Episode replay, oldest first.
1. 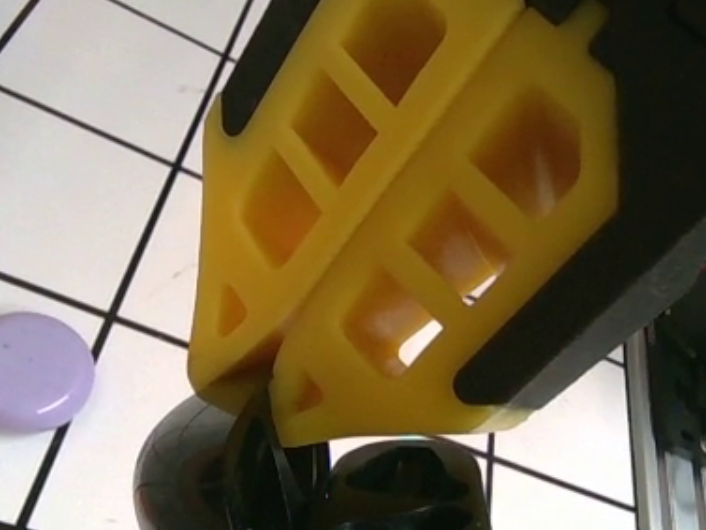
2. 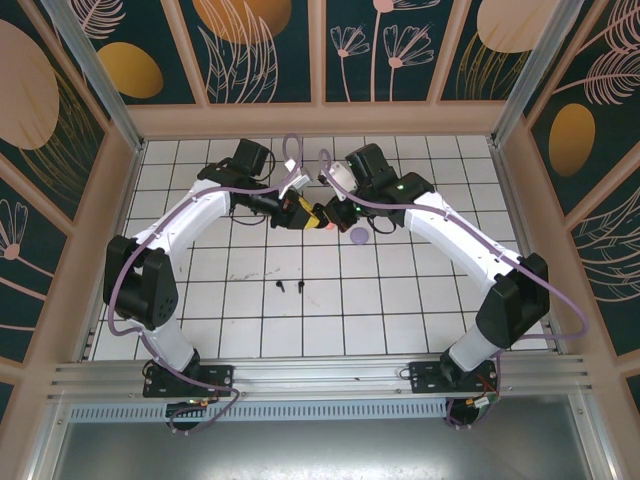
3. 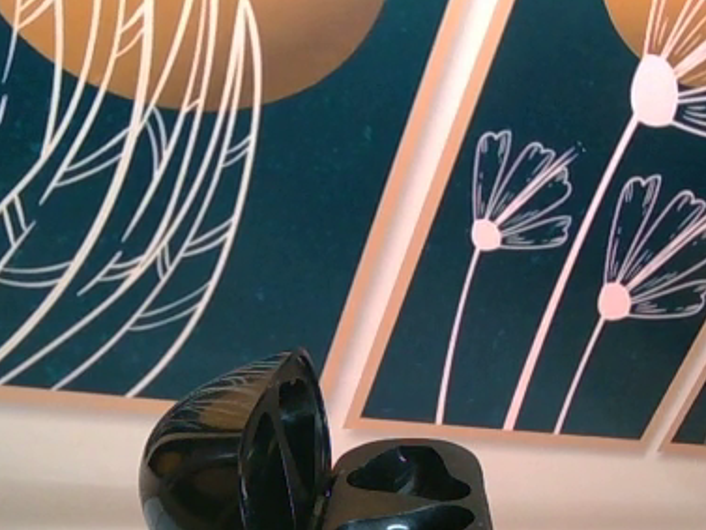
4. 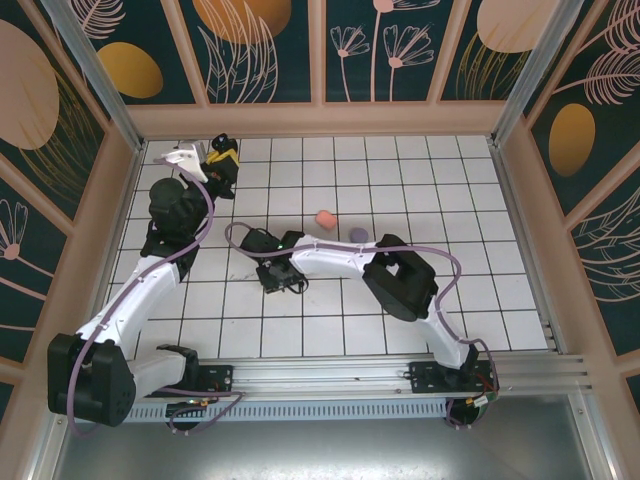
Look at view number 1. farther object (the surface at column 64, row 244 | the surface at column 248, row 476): the surface at column 64, row 244
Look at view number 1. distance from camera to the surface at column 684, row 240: 65 mm
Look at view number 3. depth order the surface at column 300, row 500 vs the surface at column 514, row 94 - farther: the surface at column 514, row 94
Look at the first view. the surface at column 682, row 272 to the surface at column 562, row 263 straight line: 13 mm
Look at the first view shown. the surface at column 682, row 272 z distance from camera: 72 mm
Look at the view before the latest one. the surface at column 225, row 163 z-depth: 464 mm
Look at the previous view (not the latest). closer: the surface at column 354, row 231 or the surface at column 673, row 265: the surface at column 354, row 231
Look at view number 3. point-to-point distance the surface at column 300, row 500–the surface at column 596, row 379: 606 mm
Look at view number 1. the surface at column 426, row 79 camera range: 78 mm
